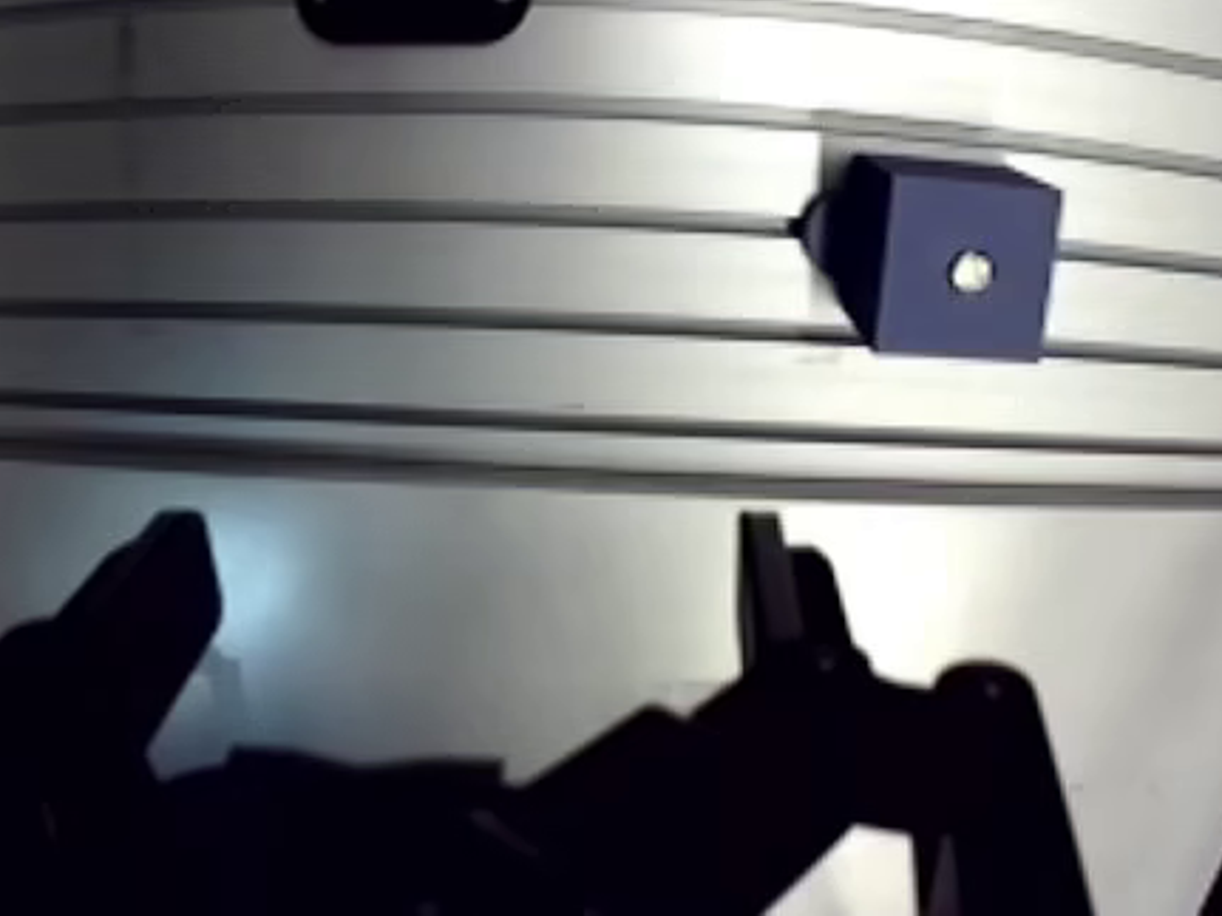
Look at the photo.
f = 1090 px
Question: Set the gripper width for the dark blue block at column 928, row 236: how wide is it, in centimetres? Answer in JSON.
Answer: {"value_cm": 7.8}

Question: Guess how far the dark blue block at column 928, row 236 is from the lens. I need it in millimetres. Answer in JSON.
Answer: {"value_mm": 422}

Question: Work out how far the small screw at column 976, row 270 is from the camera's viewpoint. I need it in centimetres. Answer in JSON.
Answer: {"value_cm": 42.7}

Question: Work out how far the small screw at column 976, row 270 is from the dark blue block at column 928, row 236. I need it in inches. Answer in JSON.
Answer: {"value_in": 1.0}

